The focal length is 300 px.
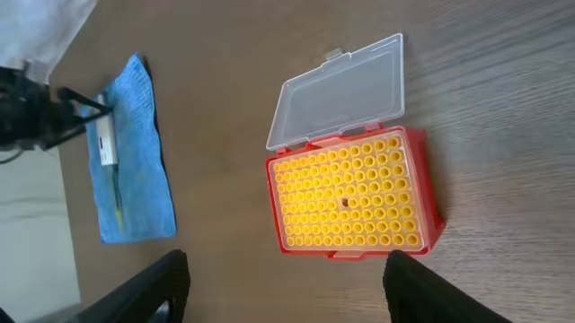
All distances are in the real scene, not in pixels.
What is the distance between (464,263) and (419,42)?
0.567 feet

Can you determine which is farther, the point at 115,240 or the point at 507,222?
the point at 115,240

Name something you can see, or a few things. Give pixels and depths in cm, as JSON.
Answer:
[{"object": "tip box", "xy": [355, 202], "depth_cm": 21.1}]

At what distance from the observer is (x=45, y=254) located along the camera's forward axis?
1.313m

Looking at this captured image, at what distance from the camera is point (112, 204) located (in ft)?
1.948

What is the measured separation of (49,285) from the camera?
1.285 metres

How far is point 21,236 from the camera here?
1274 millimetres

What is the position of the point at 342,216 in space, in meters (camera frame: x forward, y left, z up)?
(0.217, -0.042, -0.039)

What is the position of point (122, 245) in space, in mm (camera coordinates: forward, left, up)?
(587, 327, -163)

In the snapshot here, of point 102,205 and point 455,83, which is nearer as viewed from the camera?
point 455,83

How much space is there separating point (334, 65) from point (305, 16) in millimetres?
64

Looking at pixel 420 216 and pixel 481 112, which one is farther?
pixel 481 112

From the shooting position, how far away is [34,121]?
44.3cm

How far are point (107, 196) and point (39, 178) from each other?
1.113m

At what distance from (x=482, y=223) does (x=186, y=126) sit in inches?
14.58

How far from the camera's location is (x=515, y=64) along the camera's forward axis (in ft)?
0.635

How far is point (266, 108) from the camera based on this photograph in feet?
1.084

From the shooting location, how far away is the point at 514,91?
0.195 meters
